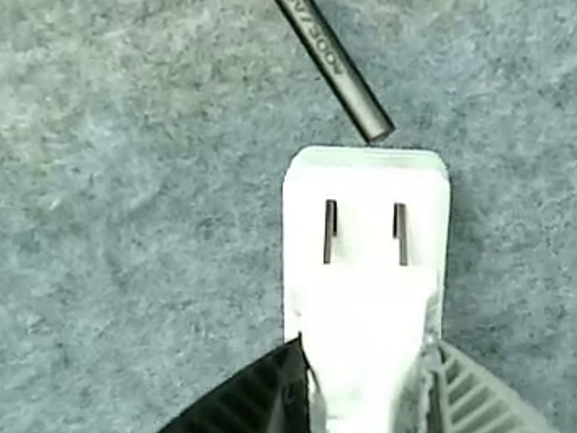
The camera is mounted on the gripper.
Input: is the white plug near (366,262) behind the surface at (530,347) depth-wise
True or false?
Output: false
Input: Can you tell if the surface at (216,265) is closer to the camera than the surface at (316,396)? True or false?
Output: false
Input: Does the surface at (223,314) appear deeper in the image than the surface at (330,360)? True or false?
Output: true
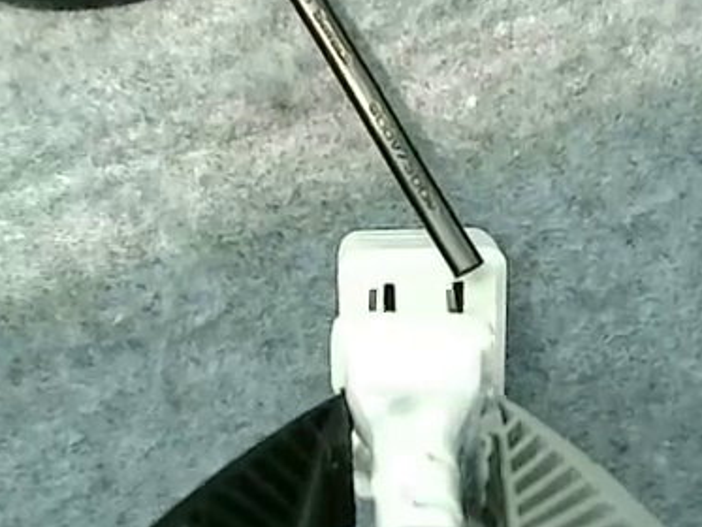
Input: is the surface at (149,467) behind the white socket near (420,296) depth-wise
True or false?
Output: true
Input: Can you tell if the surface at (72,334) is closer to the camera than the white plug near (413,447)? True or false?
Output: false
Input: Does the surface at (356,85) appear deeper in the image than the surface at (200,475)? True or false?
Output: false
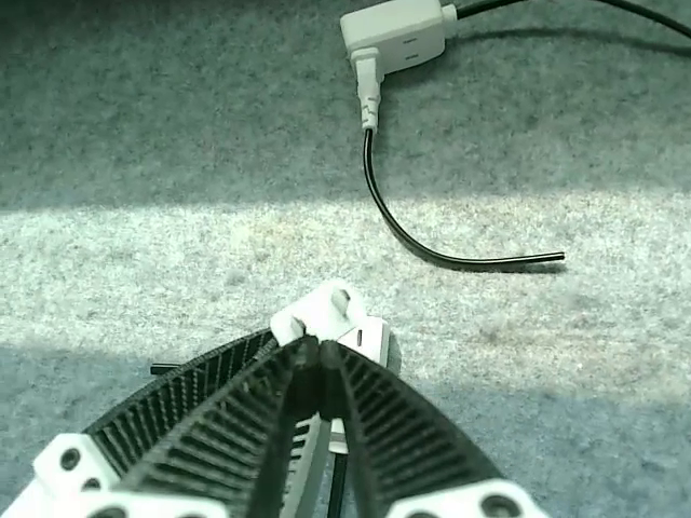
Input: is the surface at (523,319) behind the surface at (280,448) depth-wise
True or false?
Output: true
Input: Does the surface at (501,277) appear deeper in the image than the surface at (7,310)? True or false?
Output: false
